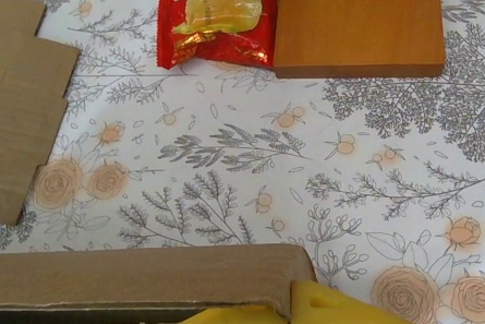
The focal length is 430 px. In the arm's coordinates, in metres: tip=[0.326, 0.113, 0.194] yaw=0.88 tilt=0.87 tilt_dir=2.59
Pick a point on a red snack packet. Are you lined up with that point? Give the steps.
Red snack packet: pixel (217, 25)
Spot straight below the gripper: (334, 320)
Offset right in the image ≈ -0.073 m
Offset up in the image ≈ 0.207 m
Image right, in the arm's axes = (cos(yaw), sin(yaw)) = (cos(0.88), sin(0.88)) = (0.637, 0.771)
Image up, in the arm's axes = (-sin(yaw), cos(yaw)) = (-0.771, 0.637)
Move = offset right × image right + offset up × image up = -0.073 × (0.637, 0.771) + 0.207 × (-0.771, 0.637) = (-0.206, 0.076) m
Target = tip + move = (0.326, 0.113) + (-0.206, 0.076) = (0.120, 0.189) m
Length of the move = √((-0.206)² + 0.076²) = 0.220 m
Lined up (within 0.02 m)? 0.220 ≥ 0.02, so no
